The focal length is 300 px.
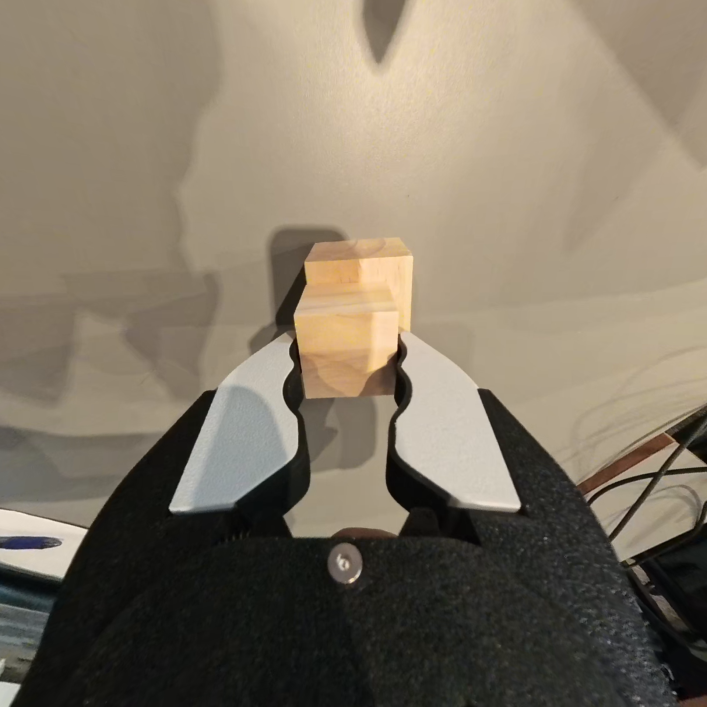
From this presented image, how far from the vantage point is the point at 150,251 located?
0.18 m

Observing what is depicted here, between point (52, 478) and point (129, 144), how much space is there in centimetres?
31.1

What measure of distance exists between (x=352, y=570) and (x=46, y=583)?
0.56 metres

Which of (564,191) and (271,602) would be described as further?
(564,191)

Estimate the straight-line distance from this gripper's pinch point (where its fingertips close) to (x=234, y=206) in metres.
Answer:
0.10

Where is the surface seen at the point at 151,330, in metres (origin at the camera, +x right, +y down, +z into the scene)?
(-0.141, -0.016, 0.208)

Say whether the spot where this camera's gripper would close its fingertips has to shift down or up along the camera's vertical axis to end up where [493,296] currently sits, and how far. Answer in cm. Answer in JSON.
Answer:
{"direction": "up", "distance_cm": 3.0}

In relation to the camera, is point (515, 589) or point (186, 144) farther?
point (186, 144)

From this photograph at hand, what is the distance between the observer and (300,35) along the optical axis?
13.5cm

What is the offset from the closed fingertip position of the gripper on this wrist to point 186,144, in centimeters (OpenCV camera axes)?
(-8.5, -10.1, 1.1)

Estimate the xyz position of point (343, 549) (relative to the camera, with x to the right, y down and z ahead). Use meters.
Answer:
(-0.002, 0.034, 0.052)

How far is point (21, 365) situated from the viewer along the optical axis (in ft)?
0.72

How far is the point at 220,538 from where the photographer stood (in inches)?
2.30

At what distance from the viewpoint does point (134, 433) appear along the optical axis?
25.6 cm

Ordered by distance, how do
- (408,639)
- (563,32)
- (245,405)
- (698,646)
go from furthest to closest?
(698,646) > (563,32) > (245,405) > (408,639)

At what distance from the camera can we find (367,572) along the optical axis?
1.91 inches

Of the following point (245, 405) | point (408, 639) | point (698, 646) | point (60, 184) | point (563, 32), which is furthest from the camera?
point (698, 646)

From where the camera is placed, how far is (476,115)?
0.15 m

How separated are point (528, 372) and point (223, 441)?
228 mm

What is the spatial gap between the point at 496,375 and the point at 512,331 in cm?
3.8

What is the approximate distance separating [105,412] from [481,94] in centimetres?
33.6

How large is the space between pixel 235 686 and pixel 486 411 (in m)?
0.07

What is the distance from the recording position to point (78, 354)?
21.6cm

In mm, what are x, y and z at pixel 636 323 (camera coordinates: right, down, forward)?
(199, -21, 209)

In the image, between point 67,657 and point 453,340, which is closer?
point 67,657

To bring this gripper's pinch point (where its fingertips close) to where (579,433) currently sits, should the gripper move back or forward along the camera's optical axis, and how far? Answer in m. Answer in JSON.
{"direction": "forward", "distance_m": 0.117}

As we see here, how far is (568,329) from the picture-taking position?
0.21 meters
